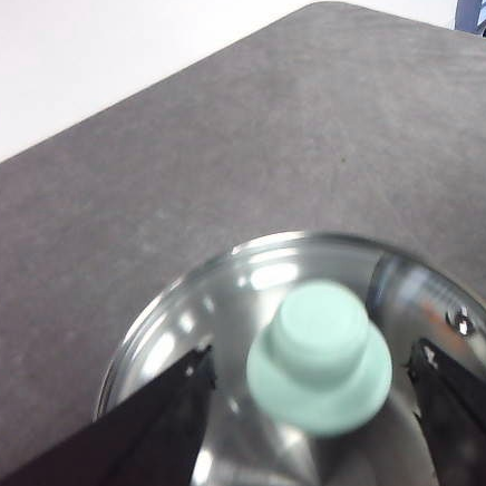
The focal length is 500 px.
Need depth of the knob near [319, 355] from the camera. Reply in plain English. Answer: Close to 15.5 cm.
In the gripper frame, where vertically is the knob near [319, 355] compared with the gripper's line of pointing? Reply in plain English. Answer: Offset is 1.7 cm down.
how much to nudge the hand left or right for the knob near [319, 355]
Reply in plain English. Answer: Should be 0.2 cm right.
